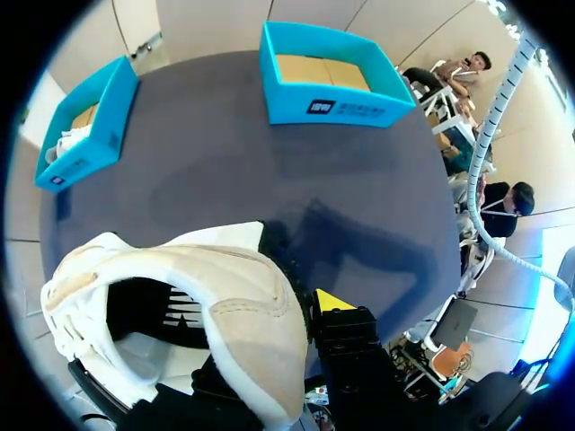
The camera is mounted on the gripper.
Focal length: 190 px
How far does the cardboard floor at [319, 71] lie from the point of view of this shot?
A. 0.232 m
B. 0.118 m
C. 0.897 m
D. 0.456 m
D
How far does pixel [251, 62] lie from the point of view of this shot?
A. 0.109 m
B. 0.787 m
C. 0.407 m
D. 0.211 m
C
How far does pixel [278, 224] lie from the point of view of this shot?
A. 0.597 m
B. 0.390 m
B
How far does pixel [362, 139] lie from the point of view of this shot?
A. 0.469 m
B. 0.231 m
A
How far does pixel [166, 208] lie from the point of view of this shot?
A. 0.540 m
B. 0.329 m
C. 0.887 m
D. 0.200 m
B
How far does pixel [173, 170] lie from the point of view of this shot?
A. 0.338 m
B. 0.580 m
A
